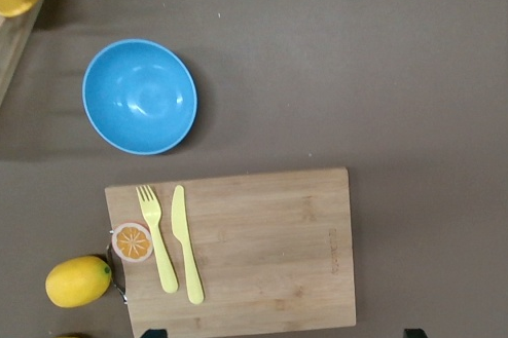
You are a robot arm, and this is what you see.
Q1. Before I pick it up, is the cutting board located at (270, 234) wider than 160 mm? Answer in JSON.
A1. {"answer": true}

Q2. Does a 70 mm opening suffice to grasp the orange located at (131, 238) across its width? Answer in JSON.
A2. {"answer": true}

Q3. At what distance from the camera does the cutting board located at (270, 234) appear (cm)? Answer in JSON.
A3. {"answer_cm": 55.7}

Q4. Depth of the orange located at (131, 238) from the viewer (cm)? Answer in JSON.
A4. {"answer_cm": 55.0}

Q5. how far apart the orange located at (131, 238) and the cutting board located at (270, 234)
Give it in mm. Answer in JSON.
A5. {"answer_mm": 194}

